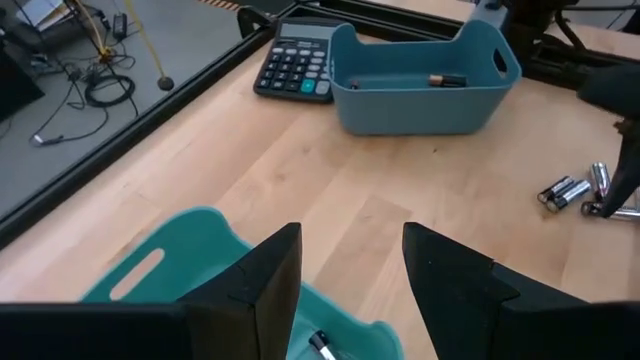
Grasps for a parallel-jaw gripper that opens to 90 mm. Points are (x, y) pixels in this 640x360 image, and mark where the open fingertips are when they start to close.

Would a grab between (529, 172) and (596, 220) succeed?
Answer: No

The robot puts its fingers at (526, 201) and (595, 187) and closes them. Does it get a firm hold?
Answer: No

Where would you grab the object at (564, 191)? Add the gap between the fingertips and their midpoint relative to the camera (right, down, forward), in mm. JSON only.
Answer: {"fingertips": [[540, 186], [571, 211]], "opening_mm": 36, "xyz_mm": [239, 16, 329]}

